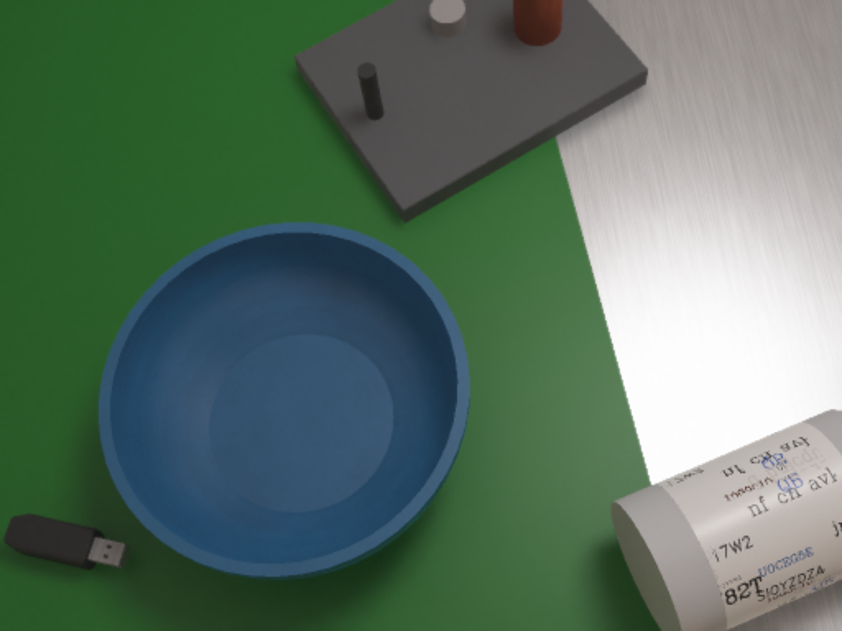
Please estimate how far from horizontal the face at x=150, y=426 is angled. Approximately 49 degrees
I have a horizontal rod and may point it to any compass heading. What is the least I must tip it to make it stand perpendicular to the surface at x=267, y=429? Approximately 90 degrees
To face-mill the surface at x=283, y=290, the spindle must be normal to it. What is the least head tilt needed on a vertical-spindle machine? Approximately 42 degrees
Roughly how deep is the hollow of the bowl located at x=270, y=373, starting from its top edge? Approximately 1.4 inches
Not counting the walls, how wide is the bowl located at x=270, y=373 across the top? Approximately 4.7 inches
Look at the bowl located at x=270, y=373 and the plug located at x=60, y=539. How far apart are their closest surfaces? Approximately 0.8 inches
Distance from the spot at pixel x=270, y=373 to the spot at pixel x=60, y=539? Approximately 3.8 inches
